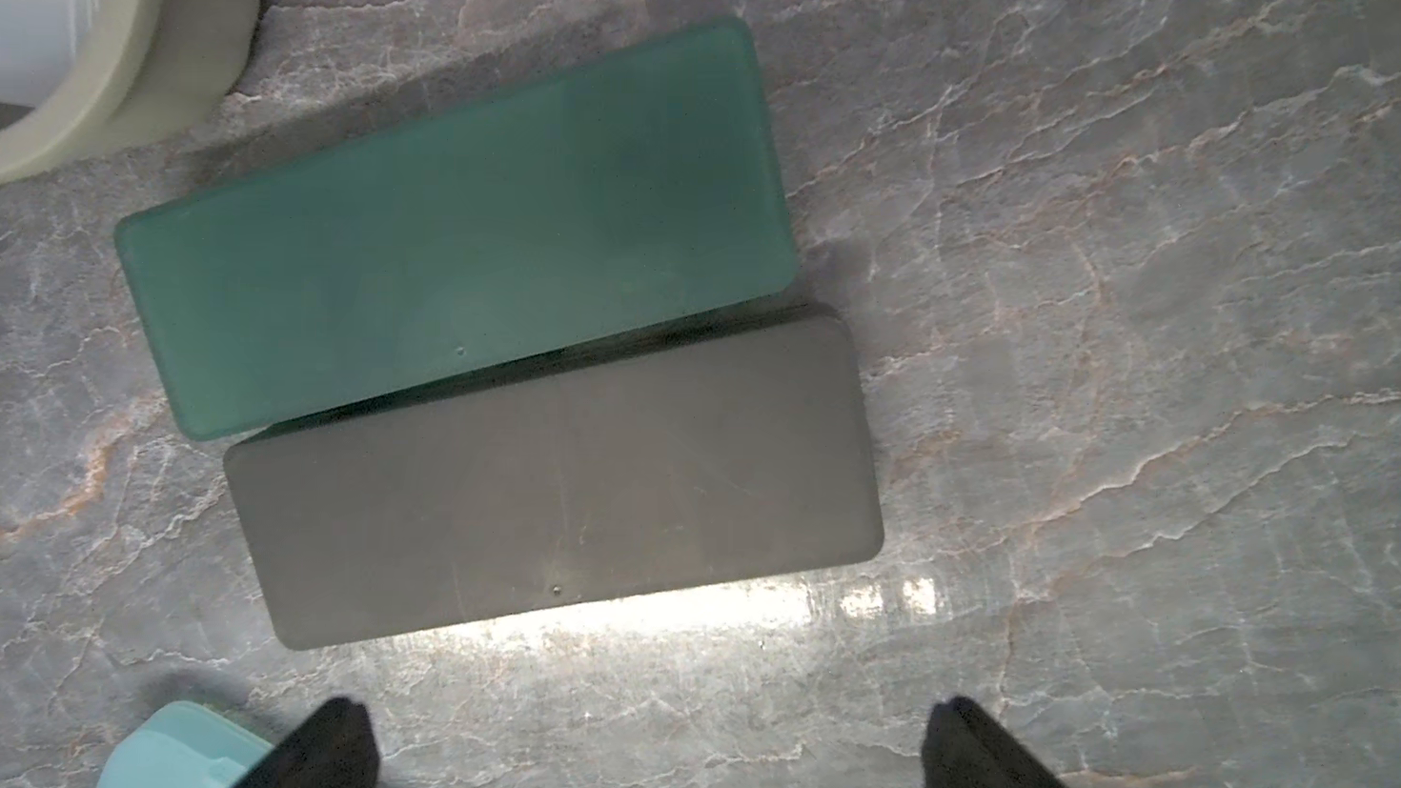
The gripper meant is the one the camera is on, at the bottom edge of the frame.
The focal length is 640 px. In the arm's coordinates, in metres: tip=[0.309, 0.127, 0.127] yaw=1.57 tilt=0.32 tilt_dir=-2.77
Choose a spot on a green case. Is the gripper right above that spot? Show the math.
Green case: pixel (563, 213)
Where the gripper would land: (679, 517)
Offset right in the image ≈ -0.032 m
Offset up in the image ≈ 0.078 m
Image right, in the arm's axes = (cos(yaw), sin(yaw)) = (cos(1.57), sin(1.57)) = (0.001, 1.000)
Image up, in the arm's axes = (-sin(yaw), cos(yaw)) = (-1.000, 0.001)
Move = offset right × image right + offset up × image up = -0.032 × (0.001, 1.000) + 0.078 × (-1.000, 0.001) = (-0.078, -0.032) m
New position = tip + move = (0.309, 0.127) + (-0.078, -0.032) = (0.231, 0.095) m
Distance to move = √((-0.078)² + (-0.032)²) = 0.084 m
Lined up (within 0.02 m)? 0.084 ≥ 0.02, so no
